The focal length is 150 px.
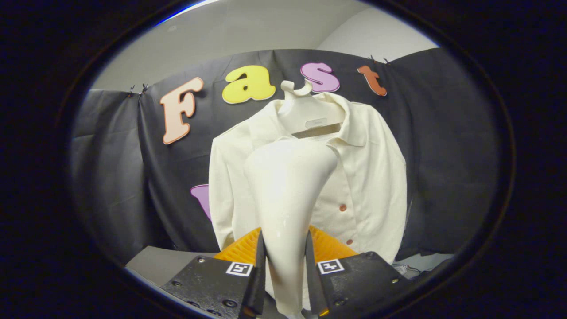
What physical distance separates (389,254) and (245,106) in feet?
2.594

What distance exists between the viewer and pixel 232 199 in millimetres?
227

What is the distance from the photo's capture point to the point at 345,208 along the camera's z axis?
23.9cm

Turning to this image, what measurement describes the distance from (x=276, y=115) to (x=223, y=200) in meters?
0.190

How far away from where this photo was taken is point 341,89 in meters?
0.606

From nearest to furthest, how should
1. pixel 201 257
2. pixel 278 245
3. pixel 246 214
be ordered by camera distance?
pixel 201 257 → pixel 278 245 → pixel 246 214

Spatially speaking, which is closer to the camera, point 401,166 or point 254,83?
point 401,166

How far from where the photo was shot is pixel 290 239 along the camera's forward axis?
10.1cm

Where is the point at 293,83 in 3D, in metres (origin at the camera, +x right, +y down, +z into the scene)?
(0.012, -0.188, 0.250)

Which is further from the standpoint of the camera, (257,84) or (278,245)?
(257,84)

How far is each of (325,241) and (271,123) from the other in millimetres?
211

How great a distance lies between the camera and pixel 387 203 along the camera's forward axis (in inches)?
10.30

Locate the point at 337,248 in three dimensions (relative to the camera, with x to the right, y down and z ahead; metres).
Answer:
(0.038, 0.071, 0.087)

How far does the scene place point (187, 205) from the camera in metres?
0.519

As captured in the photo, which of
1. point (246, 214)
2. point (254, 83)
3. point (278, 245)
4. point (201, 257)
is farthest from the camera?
point (254, 83)

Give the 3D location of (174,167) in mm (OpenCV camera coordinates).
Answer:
(-492, 10, 497)

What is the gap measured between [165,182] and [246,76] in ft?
2.224

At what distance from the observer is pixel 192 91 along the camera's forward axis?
48.1cm

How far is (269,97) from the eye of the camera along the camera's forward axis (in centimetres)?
56.5

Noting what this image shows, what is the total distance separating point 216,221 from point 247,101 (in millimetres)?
542

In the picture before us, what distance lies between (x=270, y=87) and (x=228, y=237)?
0.657 m

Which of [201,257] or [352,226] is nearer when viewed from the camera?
[201,257]

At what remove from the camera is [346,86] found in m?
0.610
